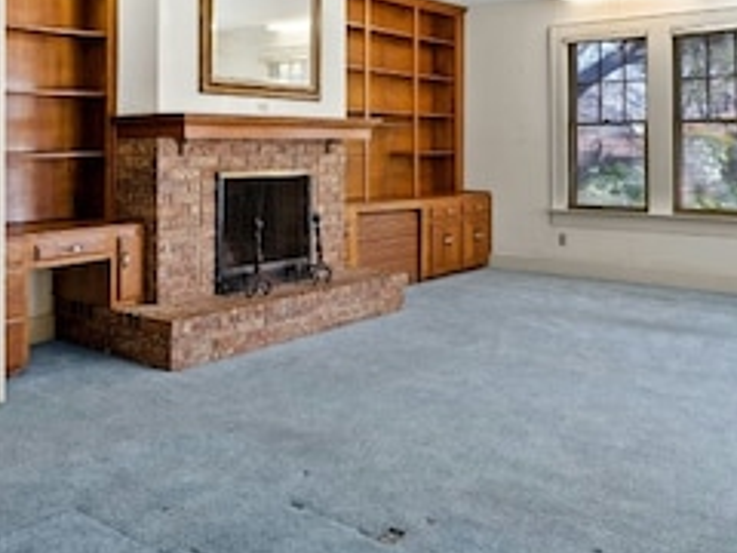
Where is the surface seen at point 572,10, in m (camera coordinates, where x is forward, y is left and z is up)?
(8.55, -2.01, 2.69)

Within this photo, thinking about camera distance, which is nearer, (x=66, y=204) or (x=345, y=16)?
(x=66, y=204)

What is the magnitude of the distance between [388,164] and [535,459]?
211 inches

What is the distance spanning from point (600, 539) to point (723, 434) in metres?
1.38

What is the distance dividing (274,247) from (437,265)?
2.50 m

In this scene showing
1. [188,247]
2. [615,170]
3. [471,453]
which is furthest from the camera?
[615,170]

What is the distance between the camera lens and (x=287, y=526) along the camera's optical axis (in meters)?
3.12

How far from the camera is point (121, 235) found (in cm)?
536

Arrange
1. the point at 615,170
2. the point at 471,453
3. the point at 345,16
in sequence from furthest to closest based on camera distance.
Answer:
1. the point at 615,170
2. the point at 345,16
3. the point at 471,453

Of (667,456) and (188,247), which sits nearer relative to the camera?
(667,456)

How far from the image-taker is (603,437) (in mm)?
4143

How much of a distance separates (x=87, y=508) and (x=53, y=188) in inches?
119

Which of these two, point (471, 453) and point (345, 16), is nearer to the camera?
point (471, 453)

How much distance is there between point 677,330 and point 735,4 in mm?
3150

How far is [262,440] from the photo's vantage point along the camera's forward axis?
13.0 ft

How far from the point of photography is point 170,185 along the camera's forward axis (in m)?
5.49

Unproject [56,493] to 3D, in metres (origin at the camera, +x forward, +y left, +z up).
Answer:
(3.32, 1.19, -0.79)

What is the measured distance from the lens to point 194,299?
567 centimetres

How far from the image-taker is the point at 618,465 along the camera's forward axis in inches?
150

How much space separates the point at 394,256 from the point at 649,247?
241 centimetres

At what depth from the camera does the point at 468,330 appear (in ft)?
20.6

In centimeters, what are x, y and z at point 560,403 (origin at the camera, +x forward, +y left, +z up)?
(462, -94, -60)

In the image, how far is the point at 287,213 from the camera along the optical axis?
6.52 m
